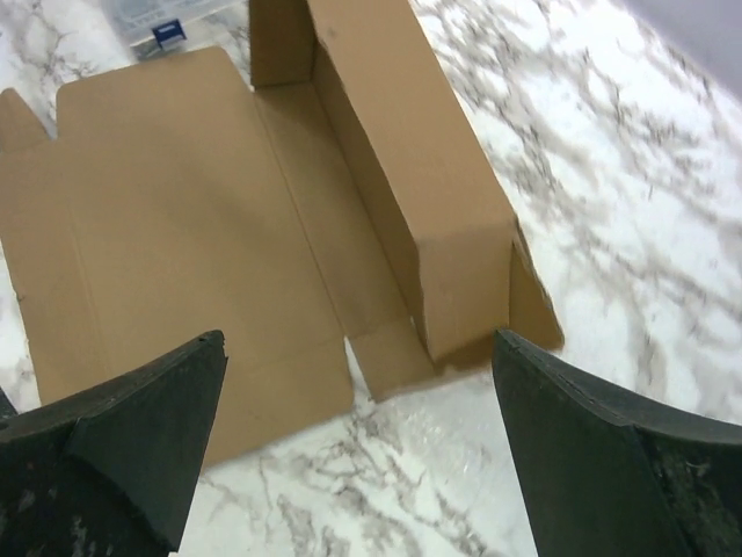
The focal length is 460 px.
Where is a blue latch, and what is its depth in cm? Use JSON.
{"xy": [168, 34], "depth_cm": 41.3}
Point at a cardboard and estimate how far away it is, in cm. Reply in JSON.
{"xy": [307, 211], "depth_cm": 40.8}
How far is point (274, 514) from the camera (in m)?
0.34
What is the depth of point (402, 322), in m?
0.39
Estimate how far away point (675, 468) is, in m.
0.06
